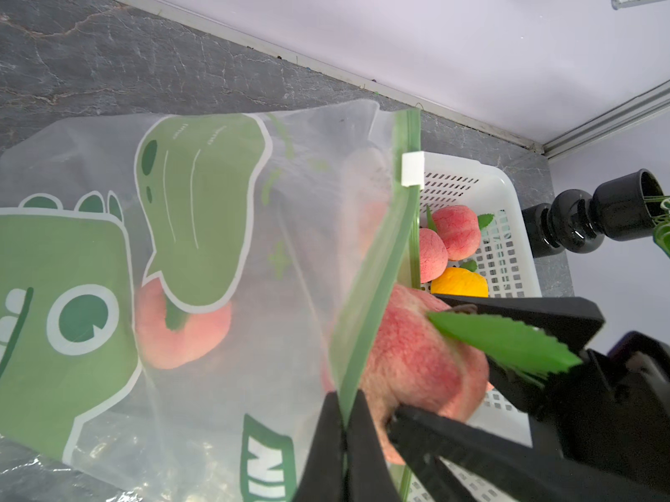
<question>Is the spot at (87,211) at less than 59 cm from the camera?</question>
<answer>yep</answer>
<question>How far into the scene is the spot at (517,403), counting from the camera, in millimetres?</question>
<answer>133 mm</answer>
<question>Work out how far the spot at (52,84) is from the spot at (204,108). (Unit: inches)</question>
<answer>5.2 in</answer>
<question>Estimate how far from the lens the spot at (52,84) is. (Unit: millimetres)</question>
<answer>269 mm</answer>
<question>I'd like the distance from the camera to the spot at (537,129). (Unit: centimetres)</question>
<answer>61.5 cm</answer>
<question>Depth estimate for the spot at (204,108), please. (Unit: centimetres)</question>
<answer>32.7 cm</answer>
